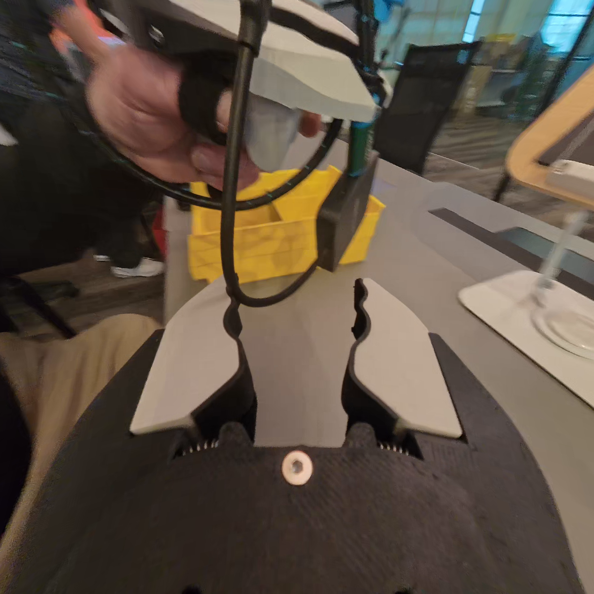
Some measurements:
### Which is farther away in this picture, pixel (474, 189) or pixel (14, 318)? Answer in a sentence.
My answer is pixel (474, 189).

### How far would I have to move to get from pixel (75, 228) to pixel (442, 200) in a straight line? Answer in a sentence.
It comes to 28.3in.

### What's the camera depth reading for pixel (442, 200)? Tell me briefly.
Around 24.6in.

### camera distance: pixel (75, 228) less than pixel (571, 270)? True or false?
true

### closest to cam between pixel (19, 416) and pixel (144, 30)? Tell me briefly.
Going with pixel (144, 30).

